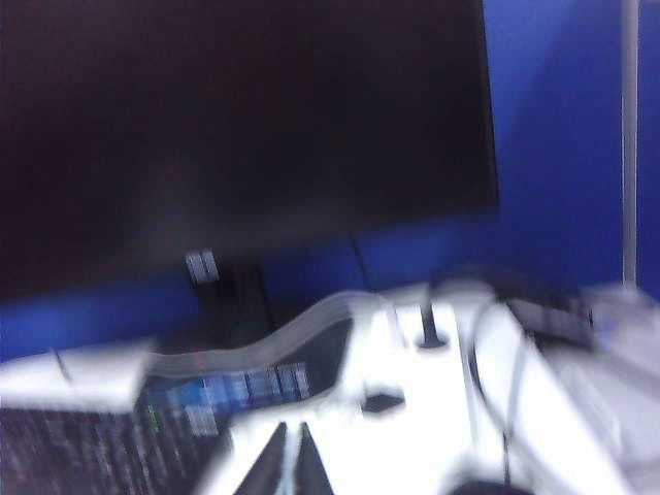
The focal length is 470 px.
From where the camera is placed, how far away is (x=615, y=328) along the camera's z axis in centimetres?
53.7

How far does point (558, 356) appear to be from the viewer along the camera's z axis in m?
0.477

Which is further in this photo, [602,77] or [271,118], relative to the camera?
[602,77]

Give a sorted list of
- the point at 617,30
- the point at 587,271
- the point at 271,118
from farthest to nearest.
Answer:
the point at 587,271 → the point at 617,30 → the point at 271,118

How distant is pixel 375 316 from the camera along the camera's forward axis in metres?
0.587

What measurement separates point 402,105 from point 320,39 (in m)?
0.089

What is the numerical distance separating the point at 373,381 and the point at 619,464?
0.202 metres

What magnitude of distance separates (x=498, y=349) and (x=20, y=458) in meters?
0.469

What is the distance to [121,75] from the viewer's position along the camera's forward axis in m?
0.413

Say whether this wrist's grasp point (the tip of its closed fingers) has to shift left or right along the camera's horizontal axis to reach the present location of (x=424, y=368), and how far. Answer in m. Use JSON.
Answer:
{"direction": "right", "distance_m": 0.091}

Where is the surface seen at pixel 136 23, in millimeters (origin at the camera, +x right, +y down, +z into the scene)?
(-167, -187, 396)

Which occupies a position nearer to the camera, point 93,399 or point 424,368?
point 424,368

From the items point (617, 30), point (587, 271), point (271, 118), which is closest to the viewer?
point (271, 118)

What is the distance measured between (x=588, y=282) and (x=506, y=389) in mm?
285

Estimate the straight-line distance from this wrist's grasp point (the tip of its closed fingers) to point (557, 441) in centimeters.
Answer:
34.5

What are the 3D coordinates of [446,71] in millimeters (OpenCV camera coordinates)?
(94, -149, 401)

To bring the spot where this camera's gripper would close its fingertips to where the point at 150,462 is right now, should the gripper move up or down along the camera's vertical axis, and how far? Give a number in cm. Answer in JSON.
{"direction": "down", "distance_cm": 14.8}

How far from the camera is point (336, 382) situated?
0.481 meters

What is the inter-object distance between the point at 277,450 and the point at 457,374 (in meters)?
0.362

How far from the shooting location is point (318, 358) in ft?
1.703

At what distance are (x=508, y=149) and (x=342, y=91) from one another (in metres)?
0.251

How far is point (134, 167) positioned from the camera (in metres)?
0.445

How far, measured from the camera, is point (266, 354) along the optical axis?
1.781ft

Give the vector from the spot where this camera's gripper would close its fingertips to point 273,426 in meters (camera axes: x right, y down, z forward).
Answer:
(-0.050, 0.135, 0.352)

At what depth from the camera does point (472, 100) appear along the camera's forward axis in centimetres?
41.1

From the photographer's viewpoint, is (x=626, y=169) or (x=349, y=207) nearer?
(x=349, y=207)

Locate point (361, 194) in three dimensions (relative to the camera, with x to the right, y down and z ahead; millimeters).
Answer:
(24, -49, 447)
